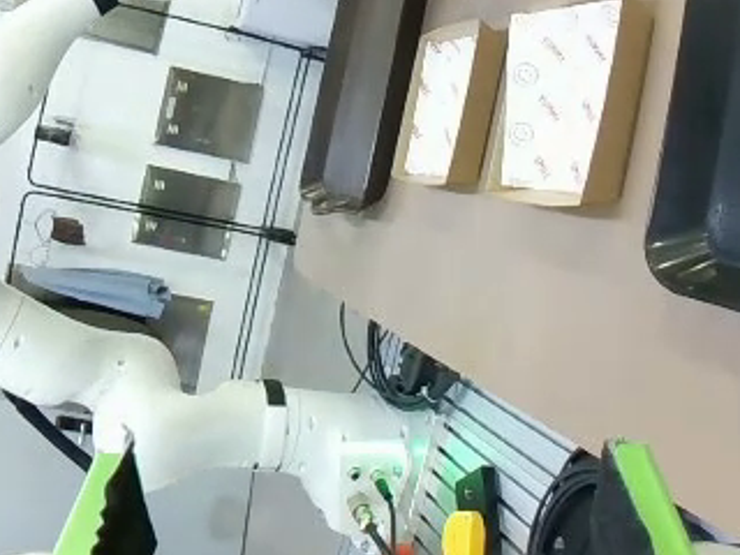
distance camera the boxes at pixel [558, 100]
22.1in
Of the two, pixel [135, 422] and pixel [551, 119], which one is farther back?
Pixel [135, 422]
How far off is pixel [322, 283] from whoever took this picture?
40.2in
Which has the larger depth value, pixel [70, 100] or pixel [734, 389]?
Pixel [70, 100]
